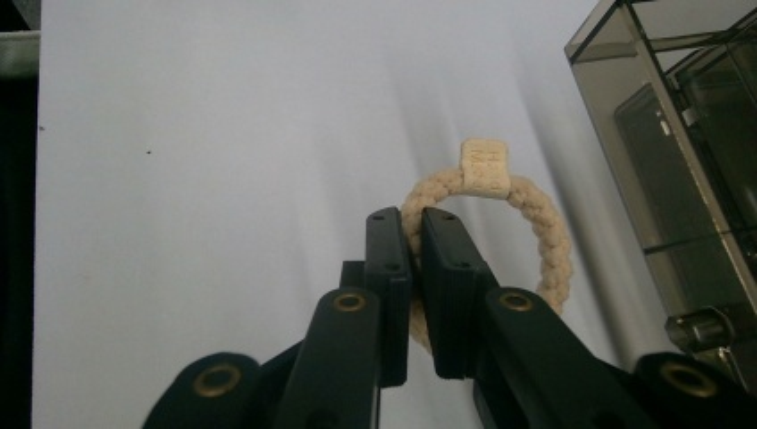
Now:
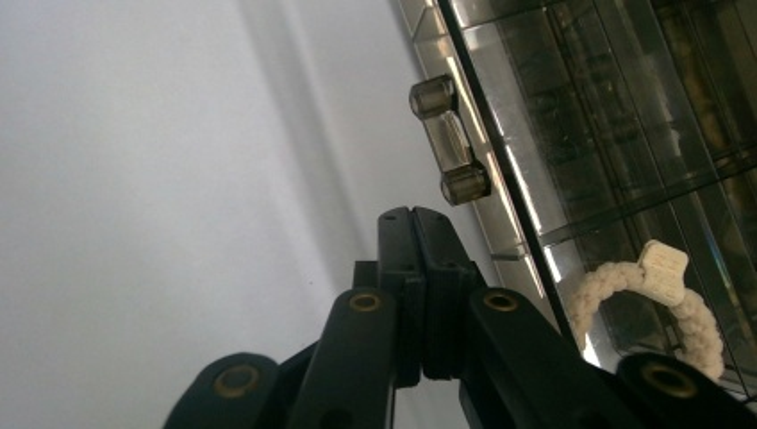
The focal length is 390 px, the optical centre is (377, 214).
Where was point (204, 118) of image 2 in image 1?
hidden
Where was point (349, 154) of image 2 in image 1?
hidden
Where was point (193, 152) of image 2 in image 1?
hidden
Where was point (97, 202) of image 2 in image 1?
[265, 338]
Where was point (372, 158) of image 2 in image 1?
hidden
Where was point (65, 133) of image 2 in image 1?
[247, 263]
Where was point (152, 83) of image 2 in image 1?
[331, 224]
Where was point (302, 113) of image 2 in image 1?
hidden
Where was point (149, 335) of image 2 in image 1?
out of view
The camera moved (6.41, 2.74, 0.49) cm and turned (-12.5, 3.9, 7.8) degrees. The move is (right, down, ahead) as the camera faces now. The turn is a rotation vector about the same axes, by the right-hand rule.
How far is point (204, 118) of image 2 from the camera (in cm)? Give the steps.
In image 1: hidden, so can't triangulate
Depth ≈ 17.2 cm
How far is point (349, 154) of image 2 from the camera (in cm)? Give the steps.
In image 1: hidden, so can't triangulate
Depth ≈ 18.2 cm
